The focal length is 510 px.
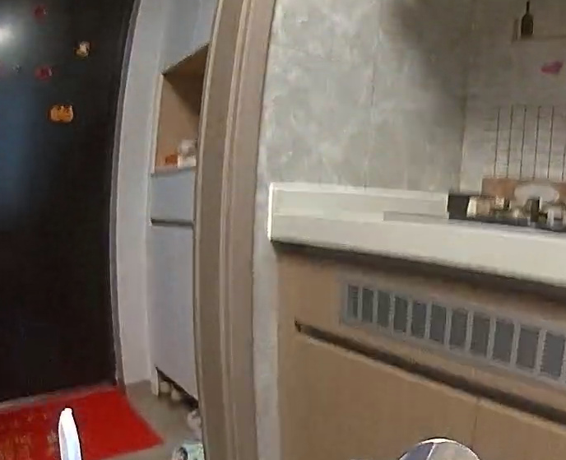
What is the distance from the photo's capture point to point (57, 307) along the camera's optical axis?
2194mm

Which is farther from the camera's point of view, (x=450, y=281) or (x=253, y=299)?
(x=253, y=299)

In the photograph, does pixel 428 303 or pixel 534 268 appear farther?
pixel 428 303

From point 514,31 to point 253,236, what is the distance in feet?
2.904

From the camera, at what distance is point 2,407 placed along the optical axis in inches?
80.09

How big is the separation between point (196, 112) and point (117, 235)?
64.0cm

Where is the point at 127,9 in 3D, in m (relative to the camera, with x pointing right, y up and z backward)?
(-0.811, 1.080, -2.234)

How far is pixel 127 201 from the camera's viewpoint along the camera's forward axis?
224.3 cm

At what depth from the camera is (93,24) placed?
2.173 metres

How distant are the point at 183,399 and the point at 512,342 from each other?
5.742 ft

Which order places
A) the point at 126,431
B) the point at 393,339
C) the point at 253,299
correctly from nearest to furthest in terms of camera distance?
the point at 393,339 < the point at 253,299 < the point at 126,431

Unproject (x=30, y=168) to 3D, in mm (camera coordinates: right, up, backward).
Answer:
(-1162, 330, -2105)

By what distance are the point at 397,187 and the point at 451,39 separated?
0.464m

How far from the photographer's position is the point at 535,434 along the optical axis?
54.9cm

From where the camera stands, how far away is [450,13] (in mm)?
1275

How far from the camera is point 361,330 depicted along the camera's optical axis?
2.751ft

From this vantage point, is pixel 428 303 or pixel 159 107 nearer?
pixel 428 303

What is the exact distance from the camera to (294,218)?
958mm

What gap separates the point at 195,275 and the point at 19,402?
1.612 meters

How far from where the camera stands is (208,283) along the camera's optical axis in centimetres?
103.7

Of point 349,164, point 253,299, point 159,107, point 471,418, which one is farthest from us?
point 159,107

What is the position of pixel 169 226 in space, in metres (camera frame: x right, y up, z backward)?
(-0.459, 0.027, -2.022)

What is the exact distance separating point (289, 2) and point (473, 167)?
0.685 m
